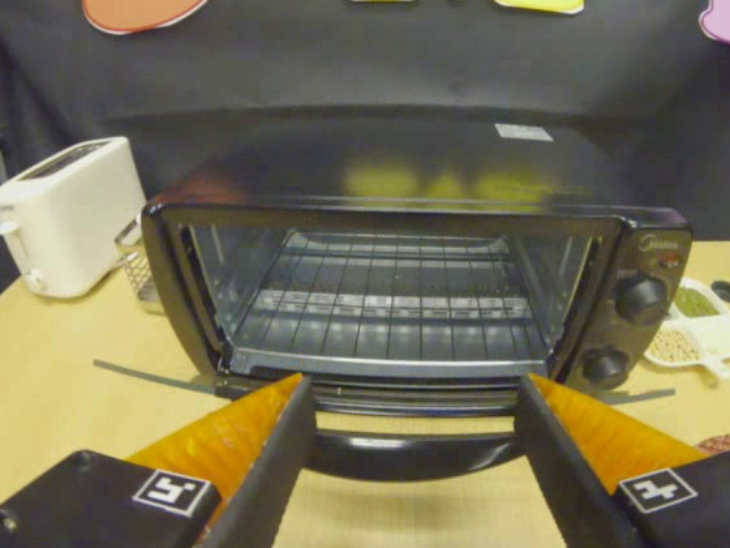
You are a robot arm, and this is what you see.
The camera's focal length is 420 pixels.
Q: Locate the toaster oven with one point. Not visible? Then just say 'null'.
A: column 419, row 294
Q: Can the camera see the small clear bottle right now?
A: No
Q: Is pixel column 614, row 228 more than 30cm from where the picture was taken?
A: No
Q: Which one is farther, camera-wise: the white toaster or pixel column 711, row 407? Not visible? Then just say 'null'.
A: It would be the white toaster.
